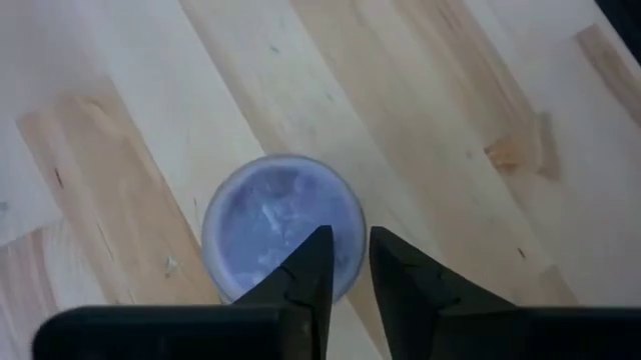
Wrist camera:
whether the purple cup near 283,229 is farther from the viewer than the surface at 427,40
No.
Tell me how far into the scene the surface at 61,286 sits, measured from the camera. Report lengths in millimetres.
I'd say 132 mm.
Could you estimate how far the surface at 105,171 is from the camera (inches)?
5.5 in.
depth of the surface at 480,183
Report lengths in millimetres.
Around 155 mm.
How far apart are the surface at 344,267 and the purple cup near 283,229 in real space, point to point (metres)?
Estimated: 0.024 m.
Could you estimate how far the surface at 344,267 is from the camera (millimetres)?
That's 110 mm.
